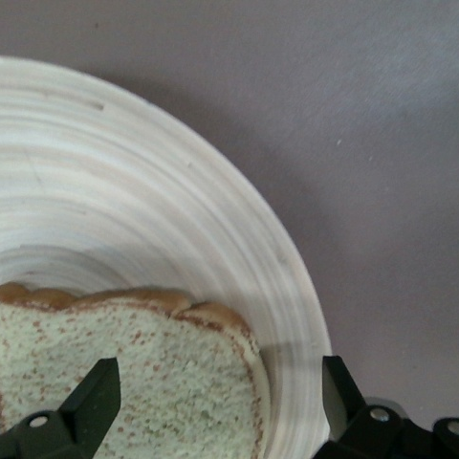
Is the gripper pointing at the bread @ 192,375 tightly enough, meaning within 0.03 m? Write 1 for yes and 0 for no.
1

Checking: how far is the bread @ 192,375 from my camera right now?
0.179 m

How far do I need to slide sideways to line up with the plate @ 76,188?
left by 0.071 m

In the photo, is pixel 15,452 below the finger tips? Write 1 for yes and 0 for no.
1

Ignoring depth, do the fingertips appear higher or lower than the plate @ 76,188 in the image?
lower

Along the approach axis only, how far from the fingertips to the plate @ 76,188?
0.024 m

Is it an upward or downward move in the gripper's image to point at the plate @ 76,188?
up

